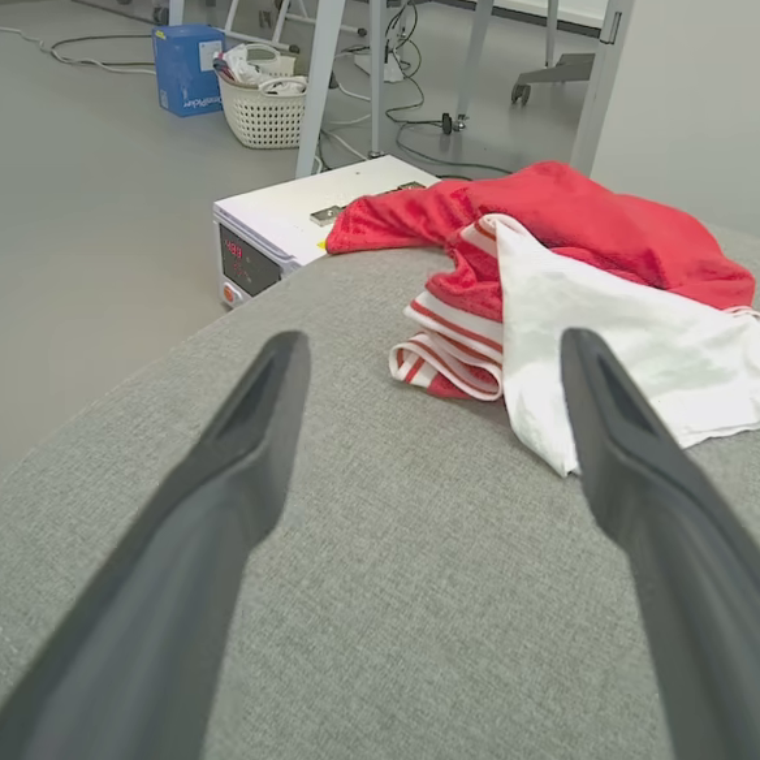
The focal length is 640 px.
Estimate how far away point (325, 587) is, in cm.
22.5
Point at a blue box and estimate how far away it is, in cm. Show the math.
Location: (191, 40)
Endpoints: (188, 24), (188, 115)
Size in the image = 115 - 24 = 91 px
Actual size ≈ 21.5 cm
Depth = focal length * actual size / size in the image = 640 * 21.5 / 91 = 151.2 cm
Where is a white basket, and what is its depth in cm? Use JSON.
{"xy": [267, 116], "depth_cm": 141.7}
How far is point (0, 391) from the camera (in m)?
0.84
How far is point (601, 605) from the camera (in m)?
0.22
